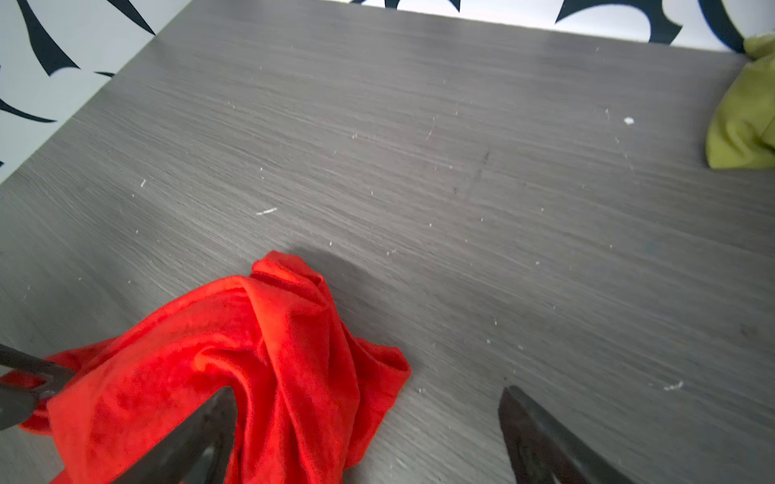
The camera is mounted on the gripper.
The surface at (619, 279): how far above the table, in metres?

0.000

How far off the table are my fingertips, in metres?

0.117

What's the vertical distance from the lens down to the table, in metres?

0.222

